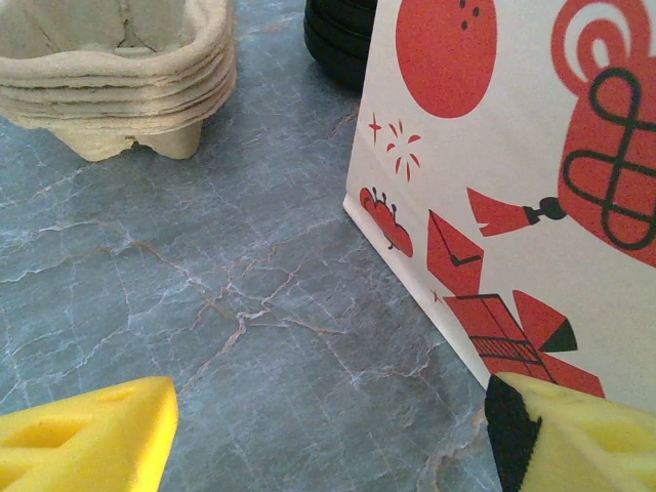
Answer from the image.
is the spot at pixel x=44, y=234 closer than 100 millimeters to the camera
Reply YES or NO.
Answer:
NO
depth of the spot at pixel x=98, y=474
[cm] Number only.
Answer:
6.7
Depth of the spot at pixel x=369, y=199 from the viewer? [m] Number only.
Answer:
0.178
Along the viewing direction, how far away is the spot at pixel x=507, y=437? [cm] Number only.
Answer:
8.2
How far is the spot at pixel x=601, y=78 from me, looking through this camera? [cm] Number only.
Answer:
7.9
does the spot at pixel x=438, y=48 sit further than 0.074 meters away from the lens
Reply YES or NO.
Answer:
YES
